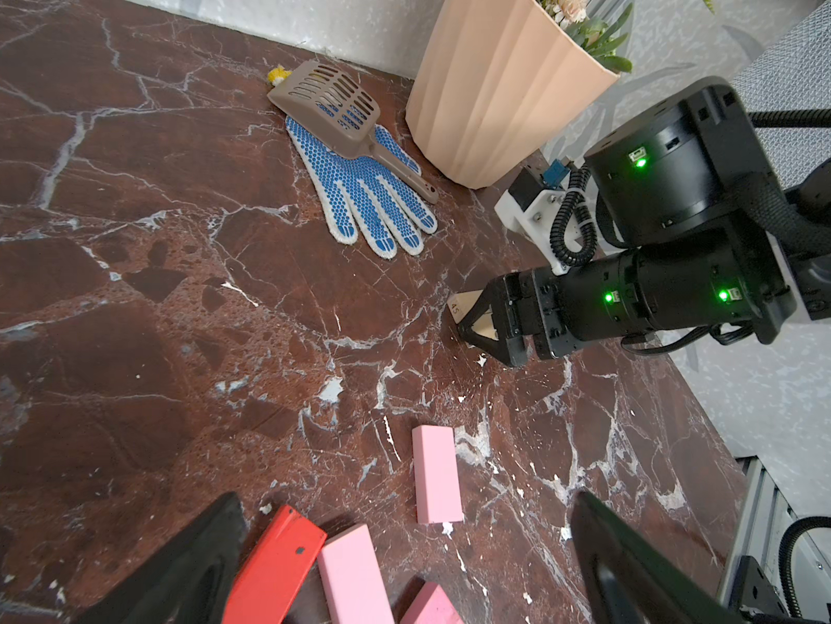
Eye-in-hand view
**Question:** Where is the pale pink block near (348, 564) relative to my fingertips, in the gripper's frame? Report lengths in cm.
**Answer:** Go 3.2 cm to the left, 12.0 cm down and 5.5 cm forward.

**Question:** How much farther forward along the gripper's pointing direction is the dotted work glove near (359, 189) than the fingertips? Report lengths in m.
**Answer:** Something like 0.302 m.

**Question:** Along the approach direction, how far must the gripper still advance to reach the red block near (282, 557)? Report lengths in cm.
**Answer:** That'd be 4.9 cm.

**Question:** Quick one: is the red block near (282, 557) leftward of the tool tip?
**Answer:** yes

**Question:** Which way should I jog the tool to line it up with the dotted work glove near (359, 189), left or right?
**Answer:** Easy: left.

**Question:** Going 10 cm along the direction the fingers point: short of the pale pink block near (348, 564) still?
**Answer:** no

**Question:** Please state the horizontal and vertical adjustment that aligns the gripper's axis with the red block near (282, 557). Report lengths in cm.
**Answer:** Aligning the claw with the red block near (282, 557) in the gripper's own frame takes 6.4 cm to the left and 10.3 cm down.

